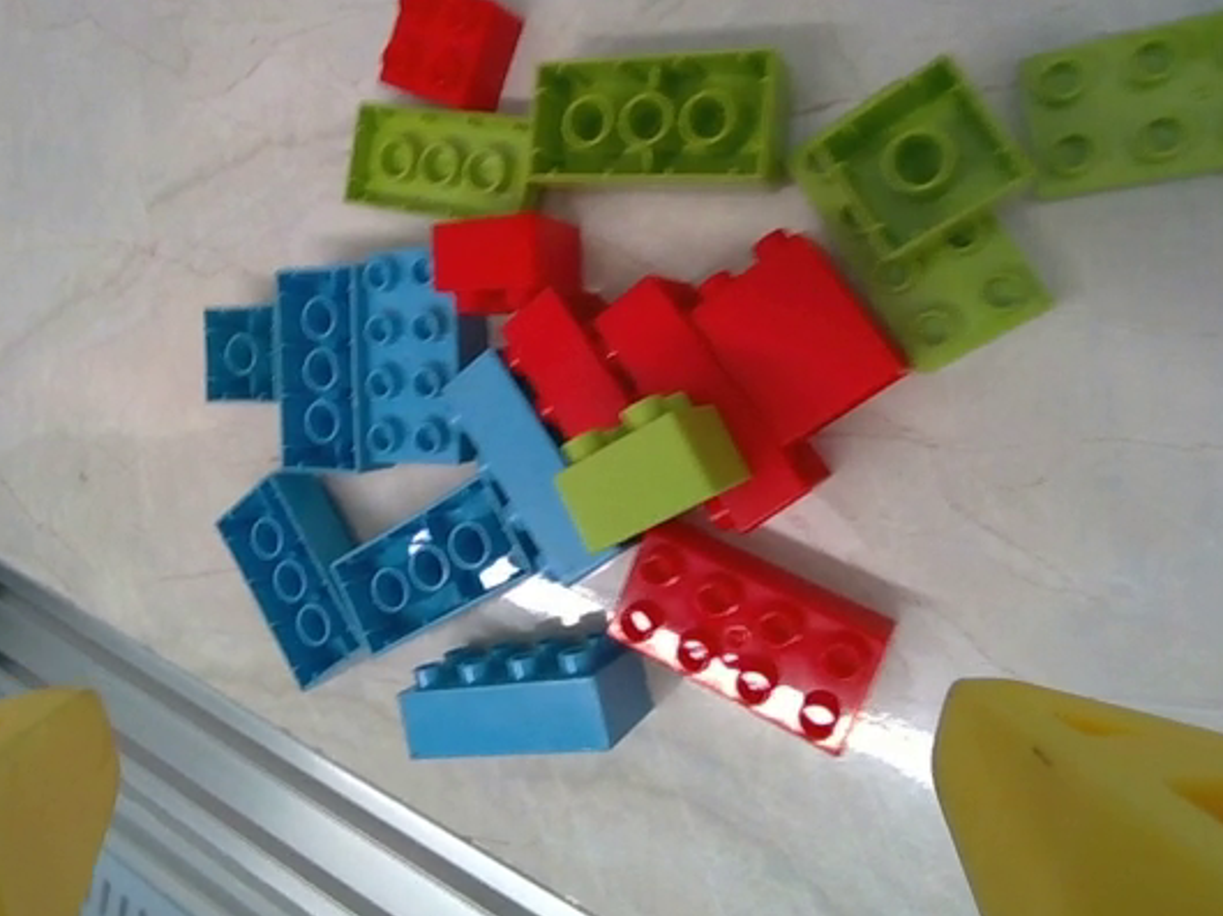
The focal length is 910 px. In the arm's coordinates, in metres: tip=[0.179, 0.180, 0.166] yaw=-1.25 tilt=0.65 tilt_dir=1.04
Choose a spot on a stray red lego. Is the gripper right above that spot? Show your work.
Stray red lego: at (781, 644)
Where the gripper would land: (797, 527)
Error right in the picture: about -0.001 m
Error up in the picture: about -0.026 m
Picture right, in the arm's axes = (cos(yaw), sin(yaw)) = (cos(-1.25), sin(-1.25)) = (0.315, -0.949)
Picture up, in the arm's axes = (-sin(yaw), cos(yaw)) = (0.949, 0.315)
Move = error right * picture right + error up * picture up = -0.001 * (0.315, -0.949) + (-0.026) * (0.949, 0.315) = (-0.025, -0.007) m
Goal = tip + move = (0.179, 0.180) + (-0.025, -0.007) = (0.154, 0.173) m
Length of the move = sqrt((-0.025)^2 + (-0.007)^2) = 0.026 m
Lined up (within 0.02 m)? 0.026 >= 0.02, so no
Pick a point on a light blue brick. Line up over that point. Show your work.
Light blue brick: at (554, 695)
Where the gripper would land: (797, 527)
Error right in the picture: about -0.058 m
Error up in the picture: about -0.043 m
Picture right, in the arm's axes = (cos(yaw), sin(yaw)) = (cos(-1.25), sin(-1.25)) = (0.315, -0.949)
Picture up, in the arm's axes = (-sin(yaw), cos(yaw)) = (0.949, 0.315)
Move = error right * picture right + error up * picture up = -0.058 * (0.315, -0.949) + (-0.043) * (0.949, 0.315) = (-0.059, 0.041) m
Goal = tip + move = (0.179, 0.180) + (-0.059, 0.041) = (0.120, 0.221) m
Length of the move = sqrt((-0.059)^2 + 0.041^2) = 0.072 m
Already lined up (within 0.02 m)? 0.072 >= 0.02, so no
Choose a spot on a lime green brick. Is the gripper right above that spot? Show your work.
Lime green brick: at (642, 471)
Where the gripper would land: (797, 527)
Error right in the picture: about -0.020 m
Error up in the picture: about 0.018 m
Picture right, in the arm's axes = (cos(yaw), sin(yaw)) = (cos(-1.25), sin(-1.25)) = (0.315, -0.949)
Picture up, in the arm's axes = (-sin(yaw), cos(yaw)) = (0.949, 0.315)
Move = error right * picture right + error up * picture up = -0.020 * (0.315, -0.949) + 0.018 * (0.949, 0.315) = (0.011, 0.025) m
Goal = tip + move = (0.179, 0.180) + (0.011, 0.025) = (0.190, 0.205) m
Length of the move = sqrt(0.011^2 + 0.025^2) = 0.027 m
Lined up (within 0.02 m)? 0.027 >= 0.02, so no
